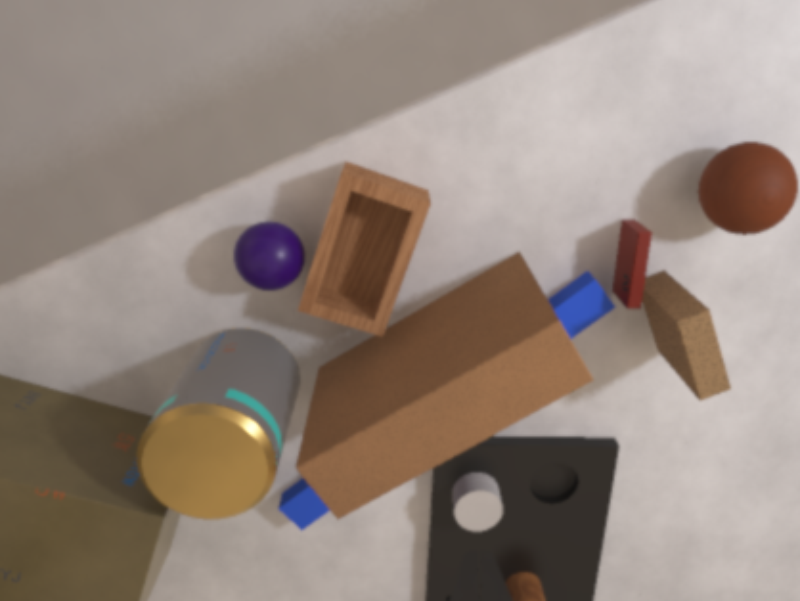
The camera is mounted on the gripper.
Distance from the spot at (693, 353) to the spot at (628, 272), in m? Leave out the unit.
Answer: 0.065
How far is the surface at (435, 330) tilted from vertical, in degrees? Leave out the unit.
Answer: 0
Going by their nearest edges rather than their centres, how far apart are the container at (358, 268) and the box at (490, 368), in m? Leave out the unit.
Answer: 0.009
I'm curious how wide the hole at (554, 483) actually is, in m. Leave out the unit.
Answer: 0.036
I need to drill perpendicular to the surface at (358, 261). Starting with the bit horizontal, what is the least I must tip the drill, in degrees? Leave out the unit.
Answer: 90
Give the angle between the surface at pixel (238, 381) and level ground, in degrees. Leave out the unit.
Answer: 90
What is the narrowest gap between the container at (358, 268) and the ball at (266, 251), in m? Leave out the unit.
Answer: 0.005
